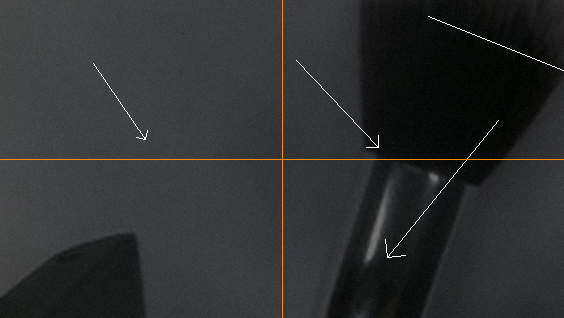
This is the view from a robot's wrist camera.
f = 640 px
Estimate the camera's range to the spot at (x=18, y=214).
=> The depth is 13.5 centimetres.
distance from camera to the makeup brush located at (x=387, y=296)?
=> 9.9 centimetres, roughly.
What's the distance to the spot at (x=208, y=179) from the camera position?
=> Depth: 12.5 centimetres.
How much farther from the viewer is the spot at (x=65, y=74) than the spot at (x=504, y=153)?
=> By about 3.7 centimetres.
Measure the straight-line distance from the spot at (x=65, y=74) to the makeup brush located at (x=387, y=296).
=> I'd say 7.7 centimetres.
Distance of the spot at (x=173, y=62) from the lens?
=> Roughly 12.6 centimetres from the viewpoint.
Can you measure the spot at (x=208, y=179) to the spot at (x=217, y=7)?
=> 3.2 centimetres or so.
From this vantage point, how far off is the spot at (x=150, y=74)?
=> It's 12.7 centimetres away.
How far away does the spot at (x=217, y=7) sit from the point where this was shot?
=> Close to 12.4 centimetres.
